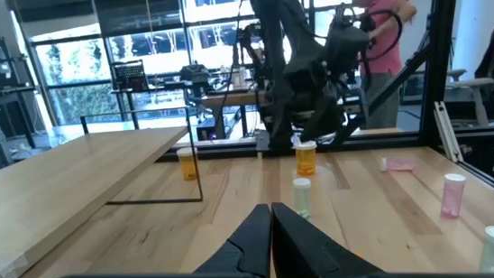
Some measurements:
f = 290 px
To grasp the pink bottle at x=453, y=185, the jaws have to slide right.
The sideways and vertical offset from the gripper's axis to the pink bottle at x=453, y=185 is 11.4 in to the right and 4.4 in down.
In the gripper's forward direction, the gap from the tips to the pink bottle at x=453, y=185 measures 11.1 in.
